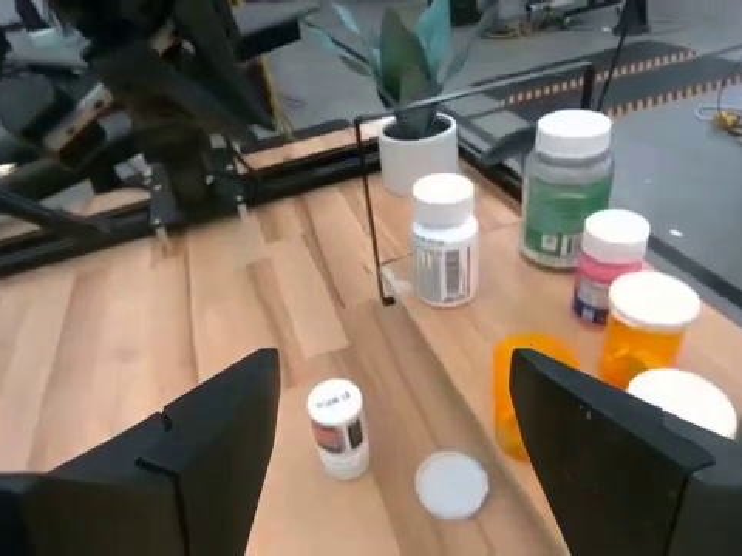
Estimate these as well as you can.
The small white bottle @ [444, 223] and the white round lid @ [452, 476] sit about 17 cm from each other.
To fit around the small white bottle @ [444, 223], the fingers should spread 5 cm.
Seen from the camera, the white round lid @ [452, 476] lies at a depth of 33 cm.
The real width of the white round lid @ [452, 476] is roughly 5 cm.
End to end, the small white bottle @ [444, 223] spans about 10 cm.
